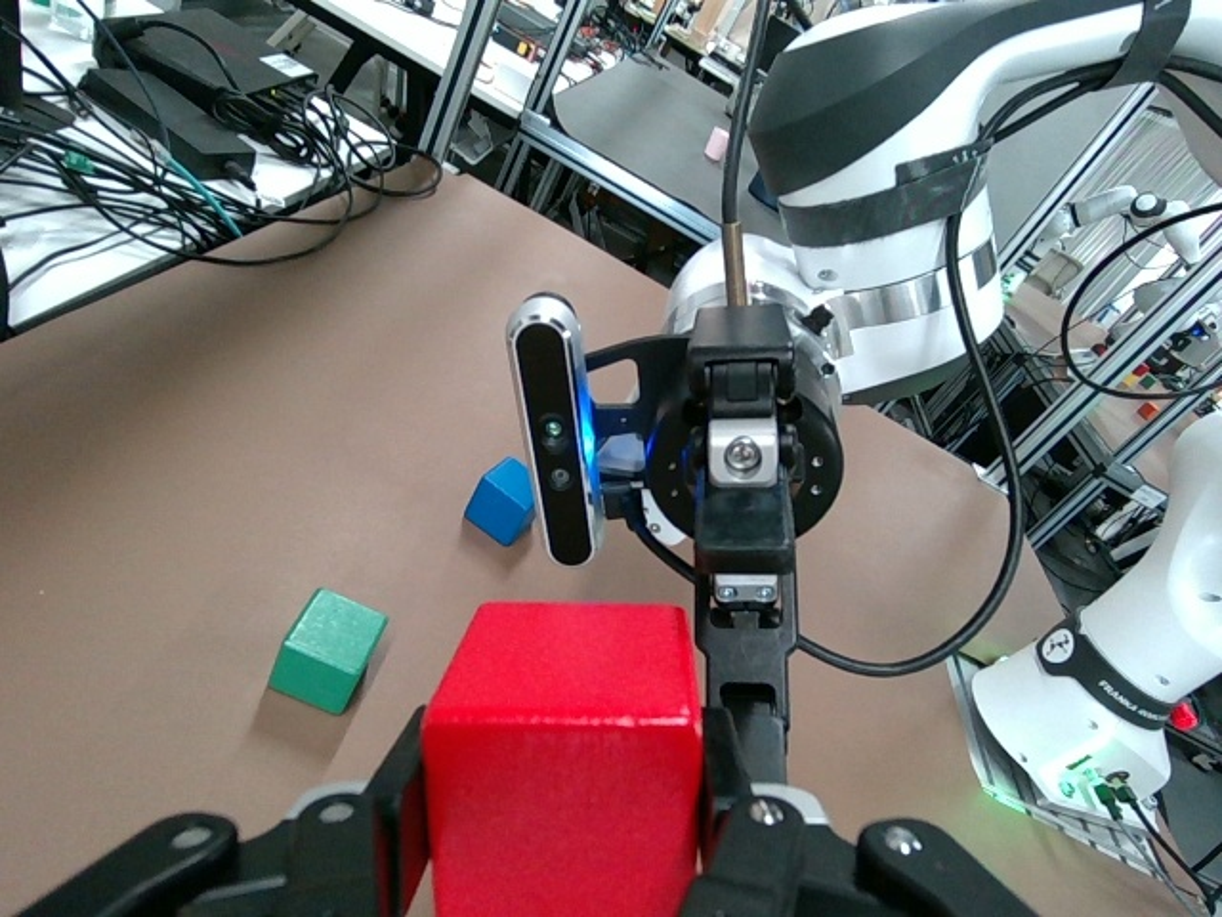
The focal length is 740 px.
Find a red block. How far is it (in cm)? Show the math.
Location: (562, 717)
Edge pixels: (424, 760), (701, 760)
Apparent size = 701 − 424 = 277 px
Real size ≈ 4.9 cm
Depth = focal length × real size ÷ apparent size = 740 × 4.9 ÷ 277 = 13.1 cm
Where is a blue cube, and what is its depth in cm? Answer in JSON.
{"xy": [499, 511], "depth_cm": 65.8}
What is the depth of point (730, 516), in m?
0.23
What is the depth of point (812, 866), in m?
0.11
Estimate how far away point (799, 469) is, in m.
0.29
